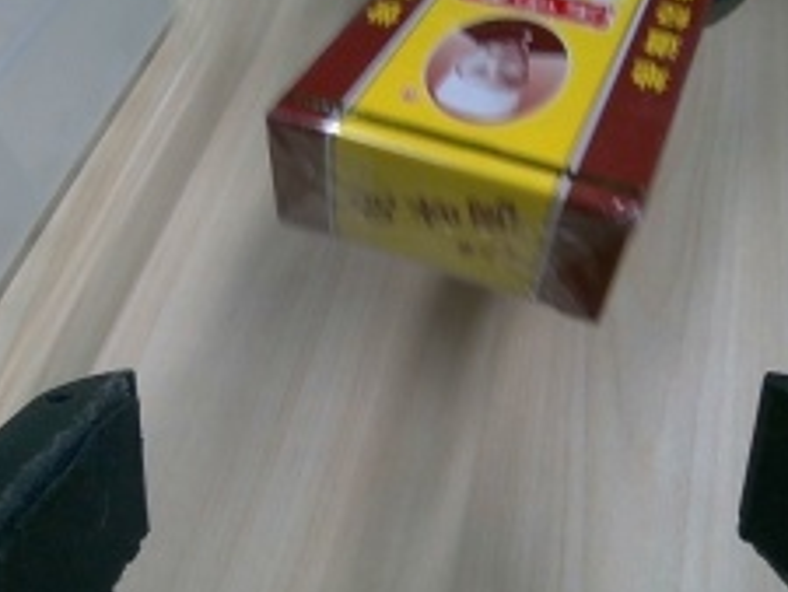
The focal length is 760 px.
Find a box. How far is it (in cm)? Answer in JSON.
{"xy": [467, 127], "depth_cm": 12.3}
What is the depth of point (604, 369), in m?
0.184
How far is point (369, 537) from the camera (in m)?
0.161
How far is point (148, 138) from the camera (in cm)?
21.8
